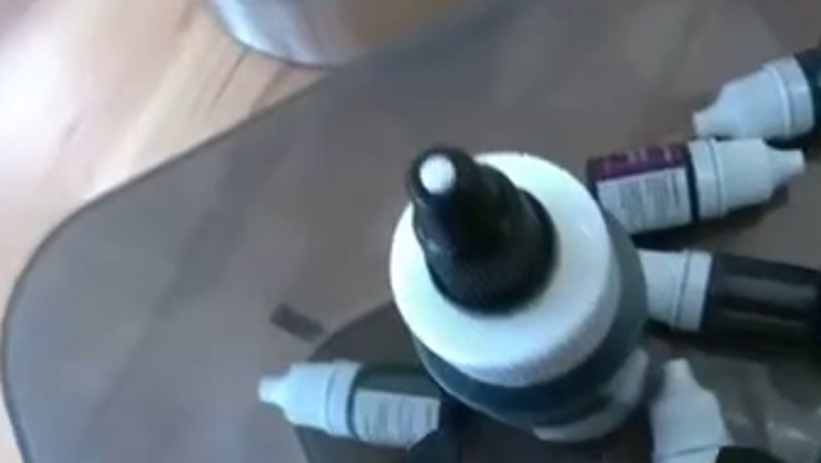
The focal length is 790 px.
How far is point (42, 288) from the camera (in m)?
0.22
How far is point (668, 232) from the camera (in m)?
0.19
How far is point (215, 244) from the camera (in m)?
0.21
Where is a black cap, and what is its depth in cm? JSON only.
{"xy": [483, 225], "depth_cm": 8.2}
